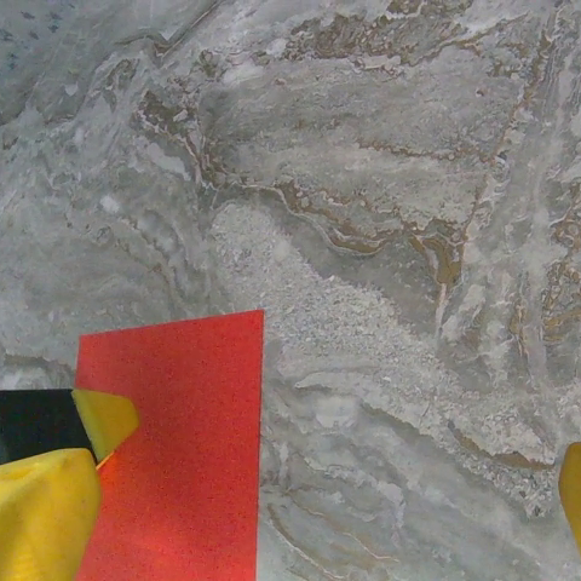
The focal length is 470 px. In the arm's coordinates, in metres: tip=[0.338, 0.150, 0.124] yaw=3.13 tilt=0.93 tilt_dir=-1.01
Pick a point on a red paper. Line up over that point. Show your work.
Red paper: at (179, 508)
Spot straight below the gripper: (500, 450)
Offset right in the image ≈ -0.186 m
Offset up in the image ≈ -0.032 m
Image right, in the arm's axes = (cos(yaw), sin(yaw)) = (cos(3.13), sin(3.13)) = (-1.000, 0.012)
Image up, in the arm's axes = (-sin(yaw), cos(yaw)) = (-0.012, -1.000)
Move = offset right × image right + offset up × image up = -0.186 × (-1.000, 0.012) + (-0.032) × (-0.012, -1.000) = (0.186, 0.030) m
Target = tip + move = (0.338, 0.150) + (0.186, 0.030) = (0.524, 0.180) m
Distance to move = √(0.186² + 0.030²) = 0.188 m
Lined up already (within 0.02 m)? 0.188 ≥ 0.02, so no
